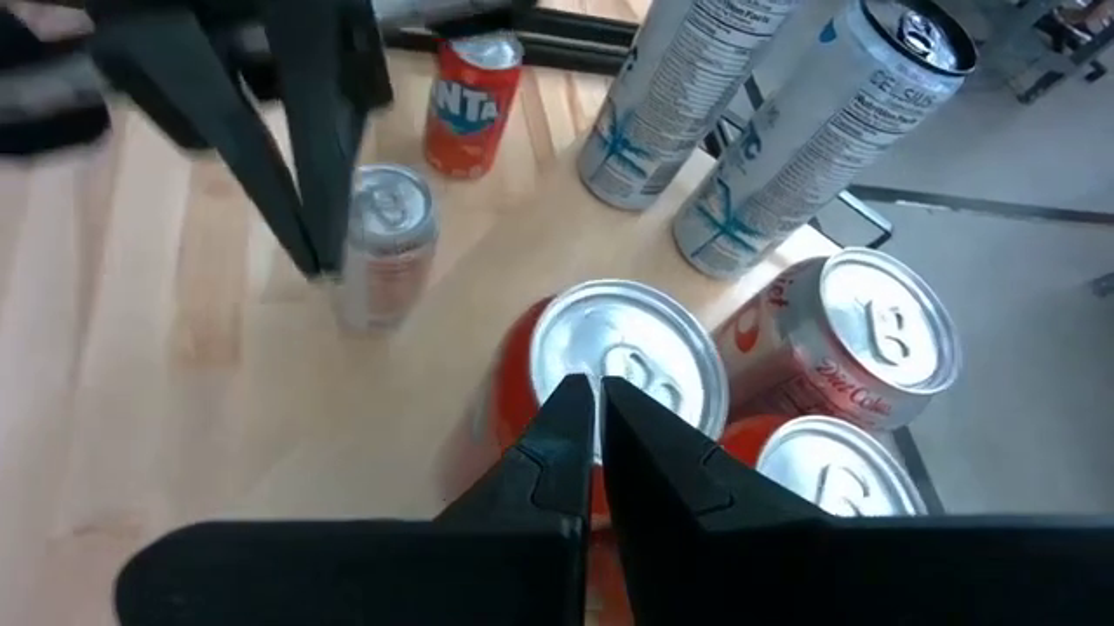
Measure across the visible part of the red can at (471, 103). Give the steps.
Real span ≈ 6.1 cm
Edges: (430, 96), (509, 110)
Apparent span = √((509 - 430)² + (110 - 96)²) = 80 px
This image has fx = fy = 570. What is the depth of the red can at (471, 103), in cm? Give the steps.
Depth = focal length × real span / apparent span = 570 × 6.1 / 80 = 43.5 cm
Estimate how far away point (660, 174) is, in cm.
30.7
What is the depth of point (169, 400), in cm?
34.8
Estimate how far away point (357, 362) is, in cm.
39.6
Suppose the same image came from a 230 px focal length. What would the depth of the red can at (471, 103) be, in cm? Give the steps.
Depth = focal length × real span / apparent span = 230 × 6.1 / 80 = 17.5 cm
